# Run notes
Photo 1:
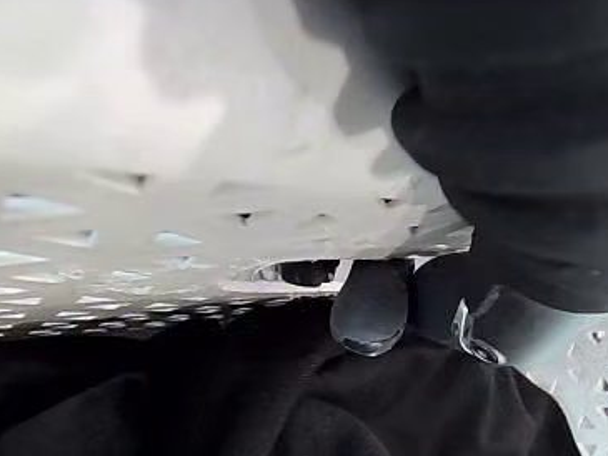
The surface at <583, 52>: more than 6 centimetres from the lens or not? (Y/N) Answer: N
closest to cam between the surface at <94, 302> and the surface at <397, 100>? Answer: the surface at <397, 100>
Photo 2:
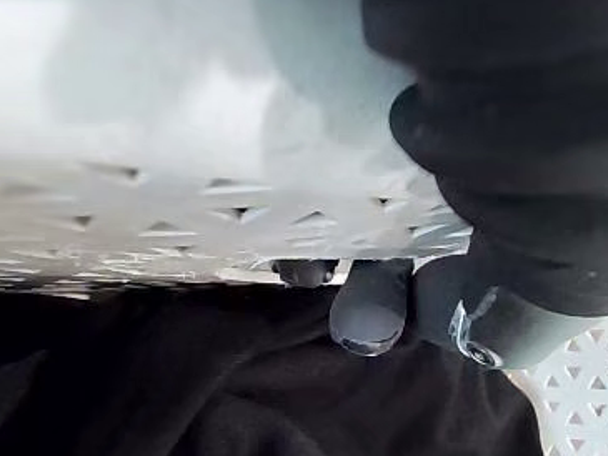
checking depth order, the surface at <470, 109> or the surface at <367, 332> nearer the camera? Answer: the surface at <470, 109>
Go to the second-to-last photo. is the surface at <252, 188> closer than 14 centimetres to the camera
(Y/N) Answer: Y
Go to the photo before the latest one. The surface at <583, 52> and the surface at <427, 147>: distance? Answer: about 2.1 centimetres
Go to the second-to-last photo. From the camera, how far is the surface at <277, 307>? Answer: about 13.9 centimetres
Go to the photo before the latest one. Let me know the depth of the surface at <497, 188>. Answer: about 6.1 centimetres
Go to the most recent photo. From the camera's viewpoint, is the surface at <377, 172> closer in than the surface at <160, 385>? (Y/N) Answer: Y
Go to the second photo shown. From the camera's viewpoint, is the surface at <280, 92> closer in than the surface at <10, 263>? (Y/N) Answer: Y
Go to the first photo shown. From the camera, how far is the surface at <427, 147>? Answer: about 6.2 centimetres
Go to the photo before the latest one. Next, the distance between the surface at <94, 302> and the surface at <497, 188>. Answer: about 9.7 centimetres
